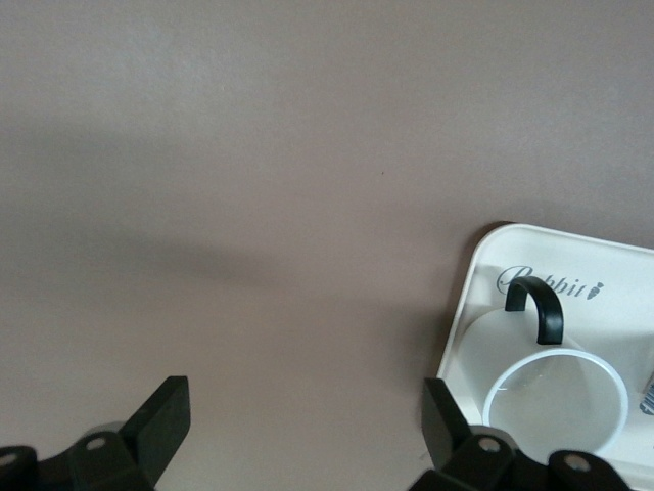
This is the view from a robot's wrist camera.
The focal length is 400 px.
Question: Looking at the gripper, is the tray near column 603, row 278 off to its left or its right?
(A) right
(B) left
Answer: A

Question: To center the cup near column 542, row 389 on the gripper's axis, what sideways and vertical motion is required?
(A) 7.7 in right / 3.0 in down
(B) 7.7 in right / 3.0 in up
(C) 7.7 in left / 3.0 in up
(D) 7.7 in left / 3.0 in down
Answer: A

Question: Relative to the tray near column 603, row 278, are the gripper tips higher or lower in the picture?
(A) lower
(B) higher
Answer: A

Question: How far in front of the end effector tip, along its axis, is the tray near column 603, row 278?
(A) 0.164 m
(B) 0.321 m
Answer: A

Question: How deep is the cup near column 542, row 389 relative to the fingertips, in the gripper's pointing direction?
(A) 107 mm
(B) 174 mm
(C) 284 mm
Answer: B

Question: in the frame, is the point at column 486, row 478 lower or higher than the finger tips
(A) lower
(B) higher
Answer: A

